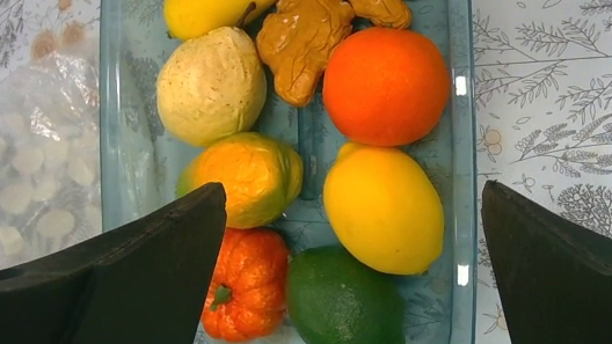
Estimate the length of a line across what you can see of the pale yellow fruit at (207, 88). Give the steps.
Physical size ≈ 7.6 cm
Edges: (157, 108), (262, 67)
Apparent size = √((262 - 157)² + (108 - 67)²) = 113 px
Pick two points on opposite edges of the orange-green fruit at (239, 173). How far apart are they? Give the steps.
Physical size ≈ 6.7 cm
Edges: (203, 151), (289, 204)
Apparent size = √((289 - 203)² + (204 - 151)²) = 101 px
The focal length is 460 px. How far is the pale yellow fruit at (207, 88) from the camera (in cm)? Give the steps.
Depth = focal length × physical size / apparent size = 460 × 7.6 / 113 = 30.9 cm
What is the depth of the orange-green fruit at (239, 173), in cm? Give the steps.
Depth = focal length × physical size / apparent size = 460 × 6.7 / 101 = 30.5 cm
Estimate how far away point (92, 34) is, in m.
0.42
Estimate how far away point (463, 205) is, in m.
0.23
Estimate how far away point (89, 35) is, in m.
0.42
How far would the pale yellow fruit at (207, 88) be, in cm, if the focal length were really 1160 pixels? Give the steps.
Depth = focal length × physical size / apparent size = 1160 × 7.6 / 113 = 78.0 cm
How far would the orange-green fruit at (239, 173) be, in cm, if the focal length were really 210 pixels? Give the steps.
Depth = focal length × physical size / apparent size = 210 × 6.7 / 101 = 13.9 cm
